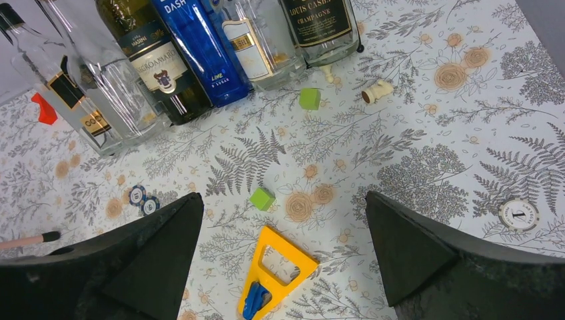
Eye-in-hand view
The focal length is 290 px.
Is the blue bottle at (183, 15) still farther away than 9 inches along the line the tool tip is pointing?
Yes
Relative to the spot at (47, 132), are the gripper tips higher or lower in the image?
Lower
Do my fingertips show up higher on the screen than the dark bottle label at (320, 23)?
No
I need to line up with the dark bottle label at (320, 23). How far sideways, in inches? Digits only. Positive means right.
+1.9
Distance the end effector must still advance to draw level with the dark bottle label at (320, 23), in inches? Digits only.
11.9
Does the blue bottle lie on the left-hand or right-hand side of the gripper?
left
